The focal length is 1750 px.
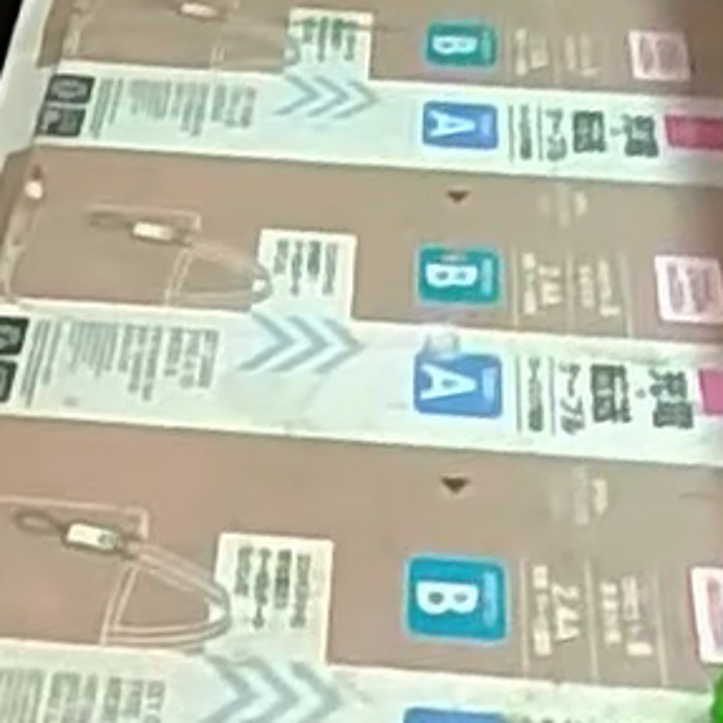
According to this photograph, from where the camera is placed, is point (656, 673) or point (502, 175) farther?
point (502, 175)

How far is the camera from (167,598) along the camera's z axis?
0.350m

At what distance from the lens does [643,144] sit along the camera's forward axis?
1.511 feet

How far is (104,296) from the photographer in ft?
1.346

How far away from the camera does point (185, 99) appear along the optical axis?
46.5 cm

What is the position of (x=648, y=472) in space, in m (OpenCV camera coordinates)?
(0.061, 0.024, 0.381)

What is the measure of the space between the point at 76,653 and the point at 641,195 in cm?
19.1

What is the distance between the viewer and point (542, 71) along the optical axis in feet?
1.582

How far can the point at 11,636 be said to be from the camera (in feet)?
1.124

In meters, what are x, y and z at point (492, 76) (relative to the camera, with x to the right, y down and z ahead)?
(0.036, -0.078, 0.478)

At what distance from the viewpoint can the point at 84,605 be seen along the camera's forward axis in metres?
0.348

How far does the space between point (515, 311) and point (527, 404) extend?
2.9 centimetres

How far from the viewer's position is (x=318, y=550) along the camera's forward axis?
1.176ft

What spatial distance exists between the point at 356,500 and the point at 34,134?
0.153 meters

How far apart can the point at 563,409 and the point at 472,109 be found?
109 millimetres

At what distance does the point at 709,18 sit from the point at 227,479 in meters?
0.220

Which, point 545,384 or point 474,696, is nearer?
point 474,696

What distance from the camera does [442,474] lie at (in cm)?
37.7

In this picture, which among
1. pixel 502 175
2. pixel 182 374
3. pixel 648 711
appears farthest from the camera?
pixel 502 175

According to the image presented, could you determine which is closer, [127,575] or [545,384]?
[127,575]

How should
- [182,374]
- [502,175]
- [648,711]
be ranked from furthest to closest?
[502,175], [182,374], [648,711]

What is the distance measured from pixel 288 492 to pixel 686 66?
19.0 cm

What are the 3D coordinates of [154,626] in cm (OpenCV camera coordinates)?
(-4.1, 5.2, 34.6)
